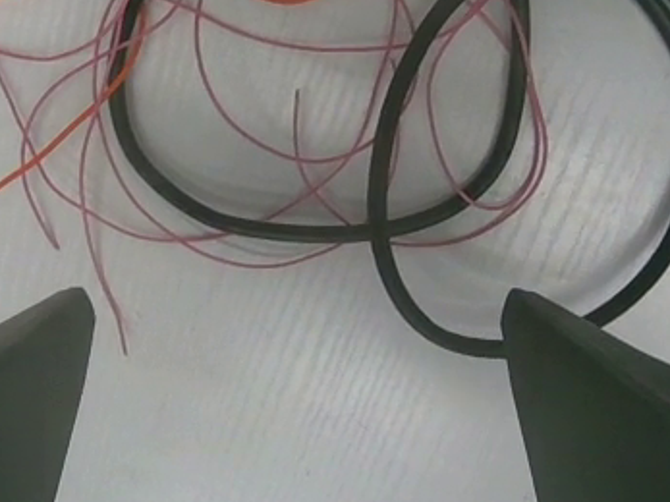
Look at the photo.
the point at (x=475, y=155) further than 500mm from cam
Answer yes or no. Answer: No
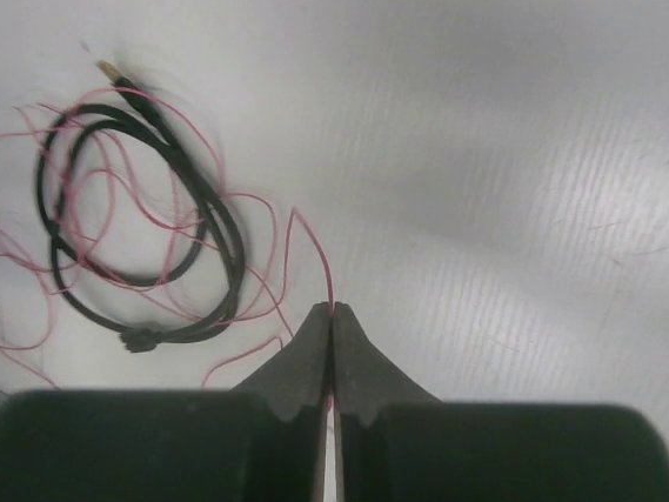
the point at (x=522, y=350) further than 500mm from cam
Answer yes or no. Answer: No
